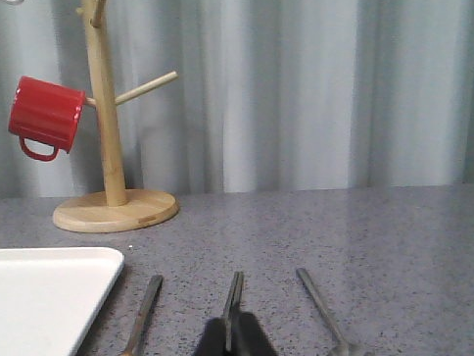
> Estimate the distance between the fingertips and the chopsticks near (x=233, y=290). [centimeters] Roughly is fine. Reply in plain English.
The chopsticks near (x=233, y=290) sit 27 centimetres from the gripper's fingertips.
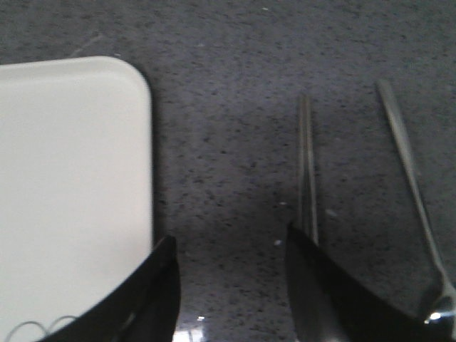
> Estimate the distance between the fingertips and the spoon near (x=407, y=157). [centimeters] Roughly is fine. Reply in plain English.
The spoon near (x=407, y=157) sits 16 centimetres from the gripper's fingertips.
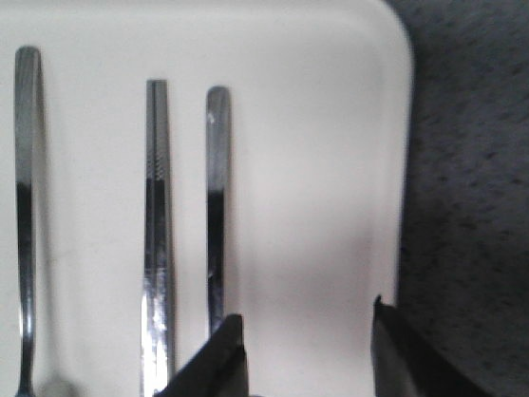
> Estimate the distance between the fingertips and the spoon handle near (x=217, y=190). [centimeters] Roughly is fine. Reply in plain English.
The spoon handle near (x=217, y=190) sits 9 centimetres from the gripper's fingertips.
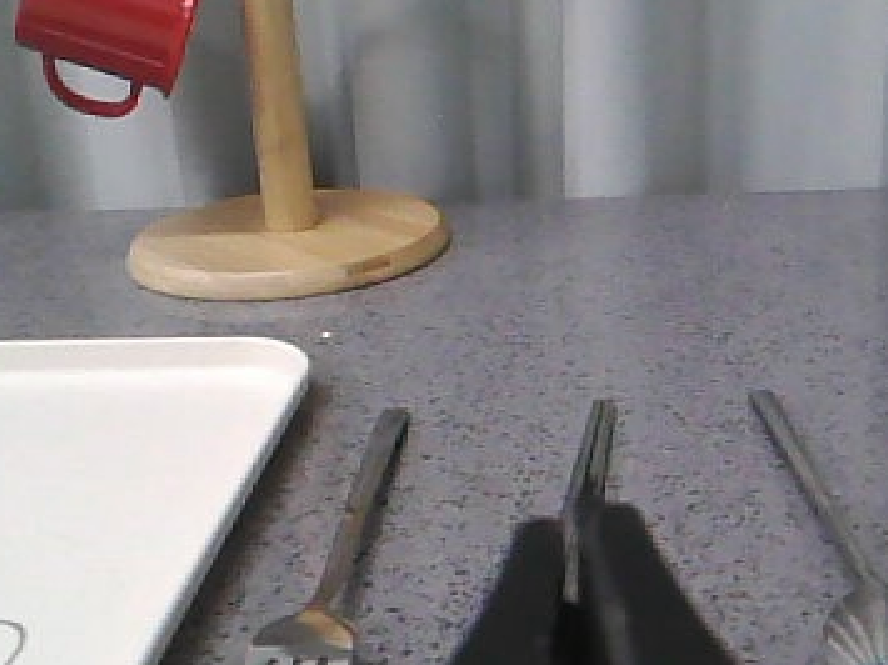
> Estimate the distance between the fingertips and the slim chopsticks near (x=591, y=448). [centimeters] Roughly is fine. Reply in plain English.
The slim chopsticks near (x=591, y=448) sit 27 centimetres from the gripper's fingertips.
